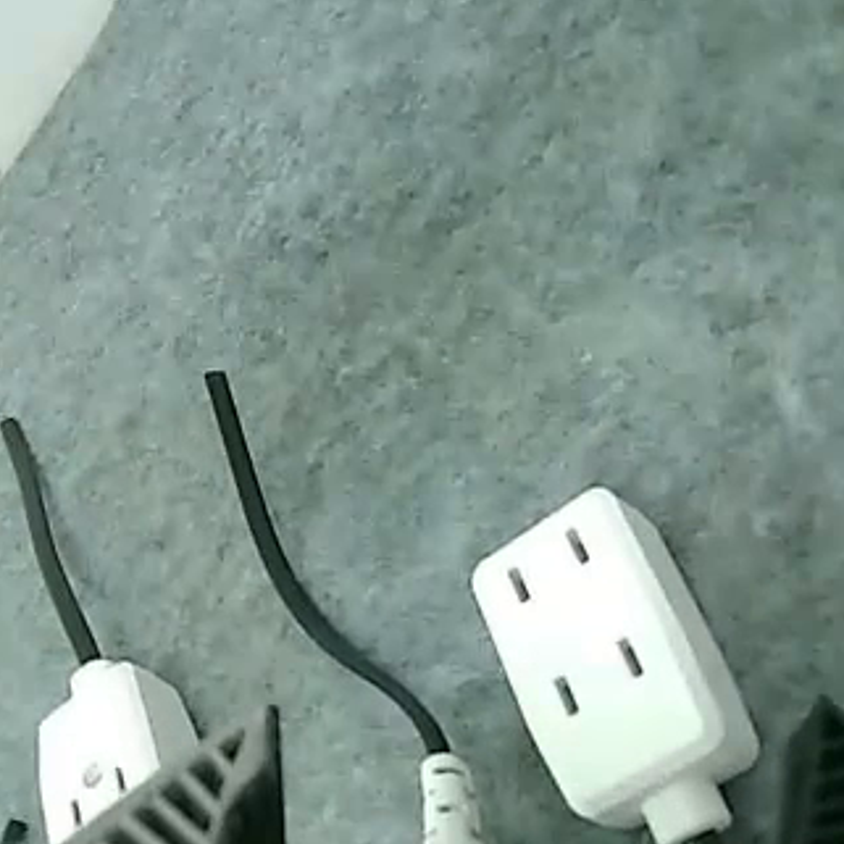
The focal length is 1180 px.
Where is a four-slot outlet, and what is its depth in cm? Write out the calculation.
Pixel: (608, 653)
Opposite edges: (540, 521), (697, 836)
Apparent span = √((697 - 540)² + (836 - 521)²) = 352 px
Actual span ≈ 5.6 cm
Depth = focal length × actual span / apparent span = 1180 × 5.6 / 352 = 18.8 cm
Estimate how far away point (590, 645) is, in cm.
18.4
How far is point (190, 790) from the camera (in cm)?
10.4
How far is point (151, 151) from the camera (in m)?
0.394
